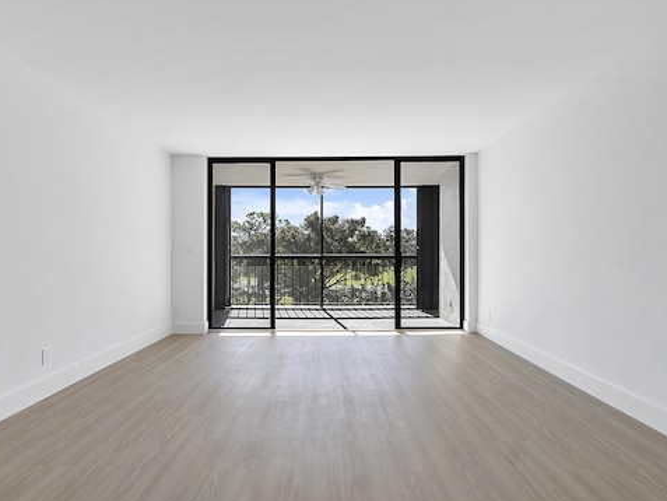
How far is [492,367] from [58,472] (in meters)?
3.63

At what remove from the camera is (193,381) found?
415 centimetres

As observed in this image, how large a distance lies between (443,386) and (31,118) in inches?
144

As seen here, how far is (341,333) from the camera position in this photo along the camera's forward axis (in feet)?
21.4

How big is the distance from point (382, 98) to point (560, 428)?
8.94ft

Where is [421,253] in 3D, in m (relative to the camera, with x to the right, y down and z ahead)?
(1.26, 0.05, 7.28)

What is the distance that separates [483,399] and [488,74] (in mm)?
2345

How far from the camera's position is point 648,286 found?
10.5ft

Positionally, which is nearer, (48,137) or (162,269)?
(48,137)

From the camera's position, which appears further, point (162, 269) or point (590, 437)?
point (162, 269)

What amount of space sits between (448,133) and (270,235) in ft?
8.96

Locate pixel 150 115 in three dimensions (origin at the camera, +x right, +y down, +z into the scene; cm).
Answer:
(-171, -126, 466)

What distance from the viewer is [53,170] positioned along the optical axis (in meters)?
3.84

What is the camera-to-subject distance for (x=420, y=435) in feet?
9.74

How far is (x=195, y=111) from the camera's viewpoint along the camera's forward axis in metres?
4.52

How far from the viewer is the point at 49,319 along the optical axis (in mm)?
3765

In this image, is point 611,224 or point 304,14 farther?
point 611,224

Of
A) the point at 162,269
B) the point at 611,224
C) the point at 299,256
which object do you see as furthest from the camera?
the point at 299,256

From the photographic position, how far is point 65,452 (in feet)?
8.79

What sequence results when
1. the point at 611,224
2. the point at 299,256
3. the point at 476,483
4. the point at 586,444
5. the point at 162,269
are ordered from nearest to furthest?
the point at 476,483, the point at 586,444, the point at 611,224, the point at 162,269, the point at 299,256

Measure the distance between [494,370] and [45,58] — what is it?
14.2 ft

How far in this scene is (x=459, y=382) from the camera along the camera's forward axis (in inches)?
164

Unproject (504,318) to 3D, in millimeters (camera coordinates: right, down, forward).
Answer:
(1912, 760, 5742)
